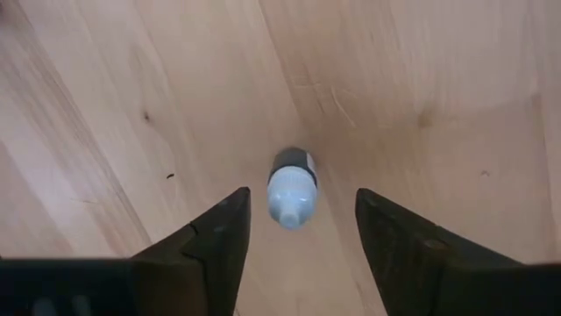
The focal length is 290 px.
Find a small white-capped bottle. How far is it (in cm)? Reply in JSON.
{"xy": [293, 180], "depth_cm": 9.5}
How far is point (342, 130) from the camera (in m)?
0.124
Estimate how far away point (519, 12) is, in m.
0.106
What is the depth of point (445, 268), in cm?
5.9
